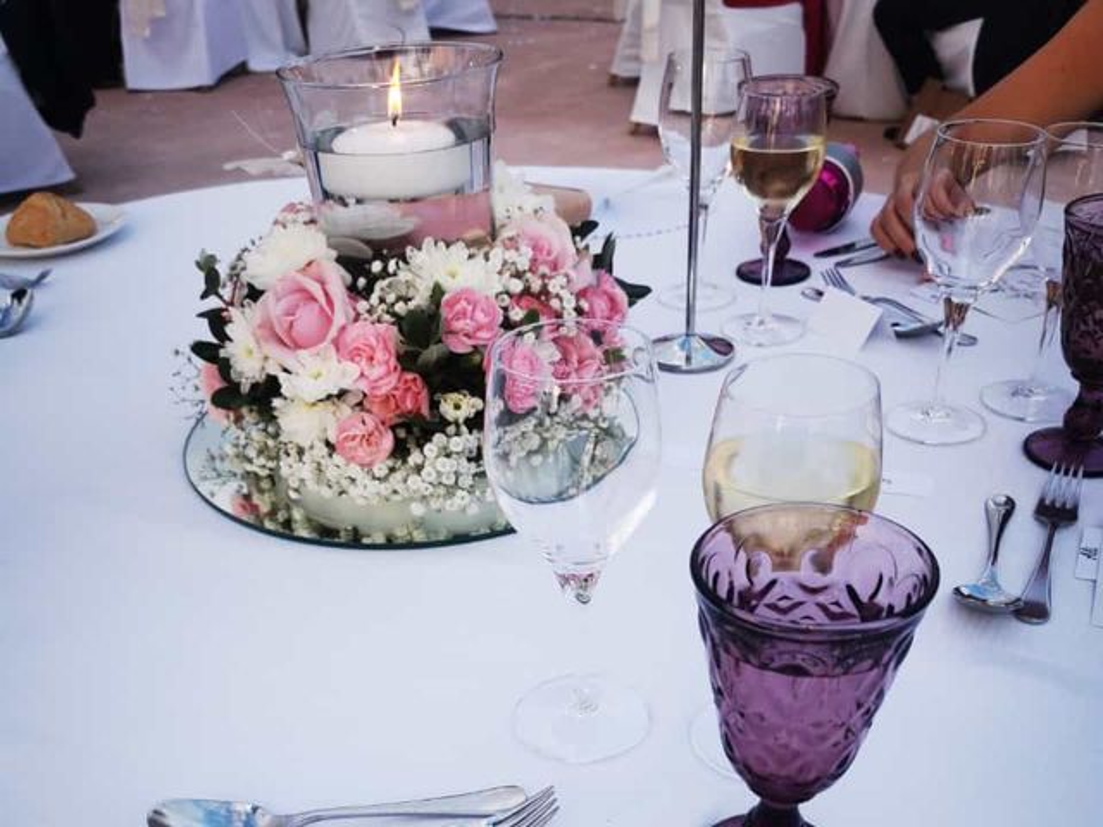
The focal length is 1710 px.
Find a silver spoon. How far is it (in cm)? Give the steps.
Pixel: (898, 312)
Edge pixels: (803, 288), (976, 341)
Apparent size = sqrt((976 - 803)**2 + (341 - 288)**2) = 181 px
Physical size ~ 13.0 cm
Distance from the camera = focal length * physical size / apparent size = 1710 * 13.0 / 181 = 122.8 cm
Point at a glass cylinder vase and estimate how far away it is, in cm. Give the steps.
Pixel: (397, 142)
Edge pixels: (374, 47), (421, 242)
Apparent size = sqrt((421 - 374)**2 + (242 - 47)**2) = 201 px
Physical size ~ 12.2 cm
Distance from the camera = focal length * physical size / apparent size = 1710 * 12.2 / 201 = 103.8 cm
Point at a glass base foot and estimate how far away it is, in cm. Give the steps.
Pixel: (581, 719)
Edge pixels: (514, 721), (650, 717)
Apparent size = sqrt((650 - 514)**2 + (721 - 717)**2) = 136 px
Physical size ~ 6.8 cm
Distance from the camera = focal length * physical size / apparent size = 1710 * 6.8 / 136 = 85.5 cm
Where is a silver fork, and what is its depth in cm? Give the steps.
Pixel: (1055, 519)
Edge pixels: (1029, 622), (1069, 466)
Apparent size = sqrt((1069 - 1029)**2 + (622 - 466)**2) = 161 px
Physical size ~ 9.4 cm
Distance from the camera = focal length * physical size / apparent size = 1710 * 9.4 / 161 = 99.8 cm
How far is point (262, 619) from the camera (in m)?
0.94
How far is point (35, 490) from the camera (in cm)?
107.0
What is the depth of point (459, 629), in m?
0.92
